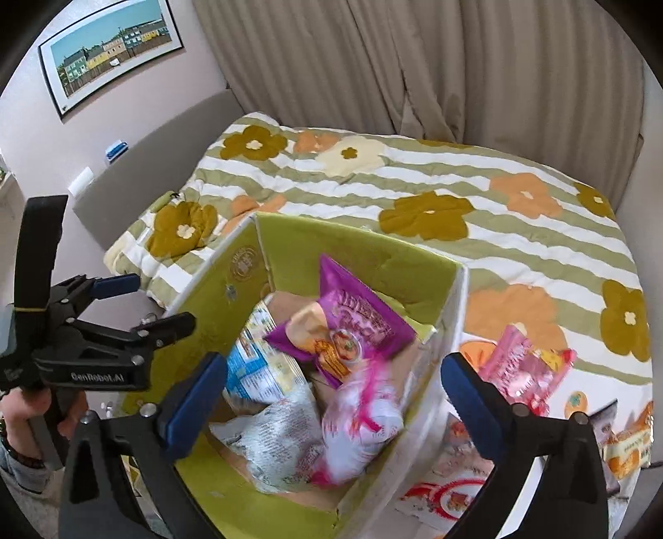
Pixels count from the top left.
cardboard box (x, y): (452, 315)
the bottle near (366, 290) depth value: No bottle in this image.
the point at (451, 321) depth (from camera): 20.2 cm.
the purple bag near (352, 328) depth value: 23.5 cm.
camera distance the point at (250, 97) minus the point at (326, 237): 96.3 cm.
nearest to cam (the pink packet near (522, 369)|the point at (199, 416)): The point at (199, 416).
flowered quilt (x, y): (456, 174)
